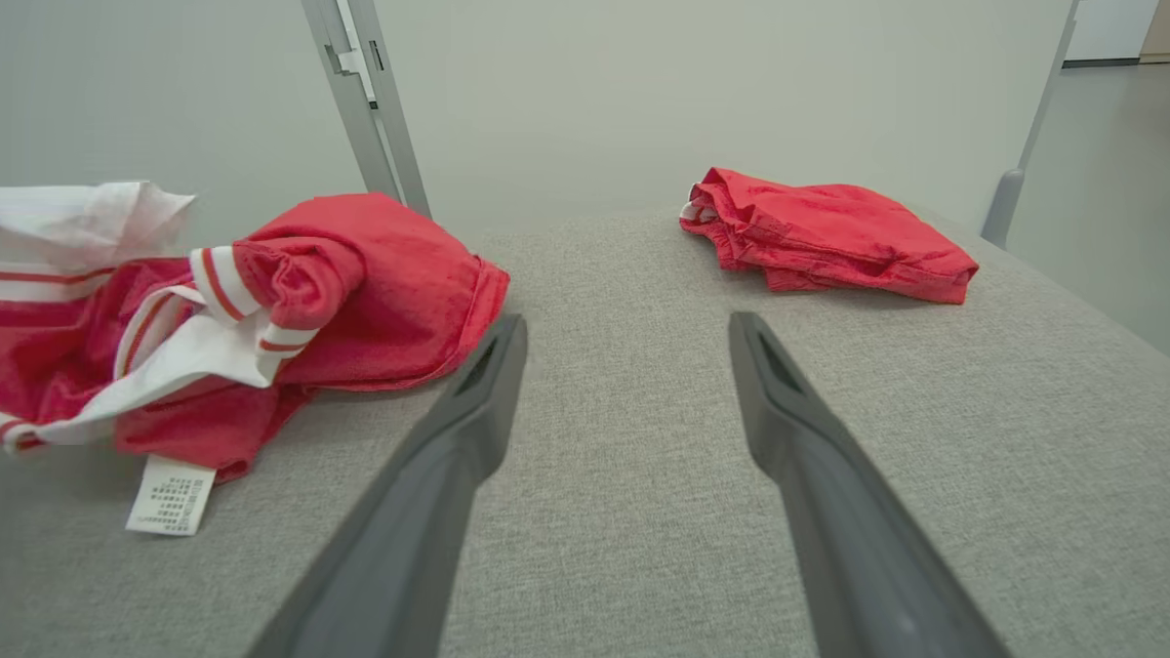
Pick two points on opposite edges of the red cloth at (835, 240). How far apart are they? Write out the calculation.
Physical size ~ 19.8 cm
Endpoints: (680, 221), (972, 258)
Apparent size = sqrt((972 - 680)**2 + (258 - 221)**2) = 294 px
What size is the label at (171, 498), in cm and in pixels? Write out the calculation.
Physical size ~ 2.9 cm
Endpoints: (160, 533), (183, 462)
Apparent size = sqrt((183 - 160)**2 + (533 - 462)**2) = 75 px
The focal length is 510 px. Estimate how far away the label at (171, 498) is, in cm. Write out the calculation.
Depth = focal length * physical size / apparent size = 510 * 2.9 / 75 = 19.7 cm
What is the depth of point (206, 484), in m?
0.21
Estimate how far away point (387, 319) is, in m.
0.25
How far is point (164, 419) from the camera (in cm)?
20.4
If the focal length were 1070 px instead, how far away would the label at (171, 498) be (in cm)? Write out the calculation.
Depth = focal length * physical size / apparent size = 1070 * 2.9 / 75 = 41.4 cm
